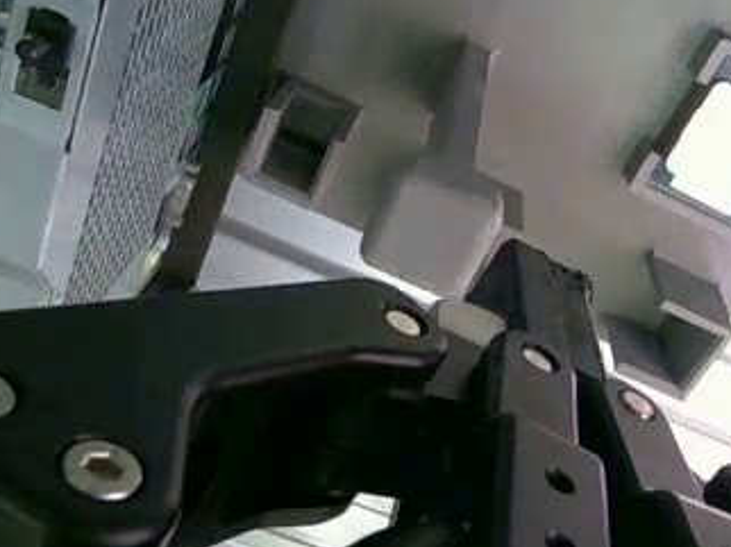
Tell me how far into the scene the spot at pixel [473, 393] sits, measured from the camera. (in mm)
The camera is 112 mm from the spot at pixel [473, 393].
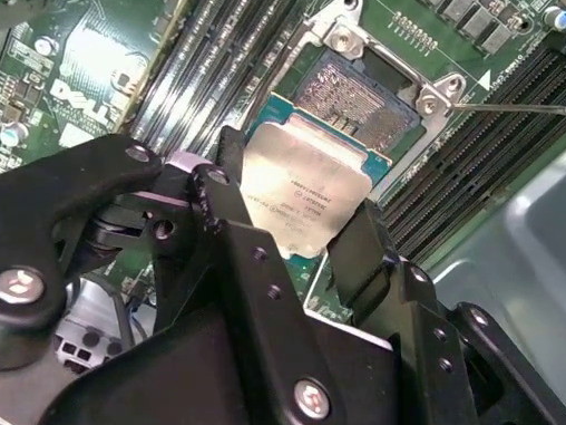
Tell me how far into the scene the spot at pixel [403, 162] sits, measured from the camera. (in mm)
The camera is 205 mm from the spot at pixel [403, 162].
